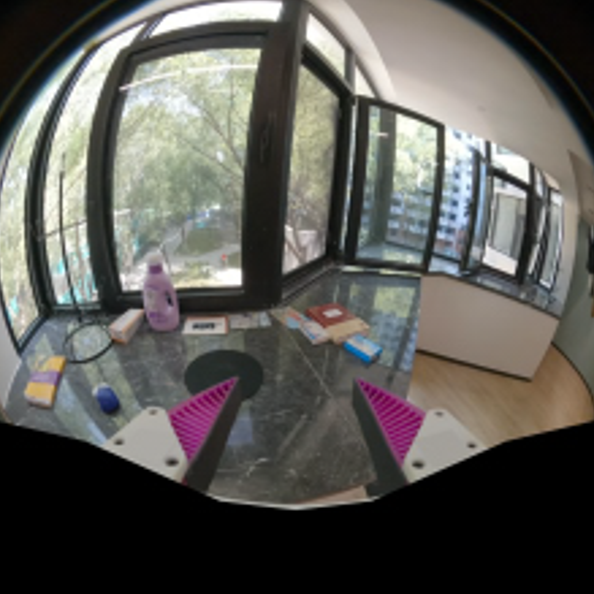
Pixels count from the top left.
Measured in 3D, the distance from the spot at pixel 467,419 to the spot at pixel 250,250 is 205.6 cm.
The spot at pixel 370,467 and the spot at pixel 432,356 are 221.7 cm apart.
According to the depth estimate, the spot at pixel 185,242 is 79.6 cm from the camera.
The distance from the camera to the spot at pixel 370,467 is 37.0 cm.
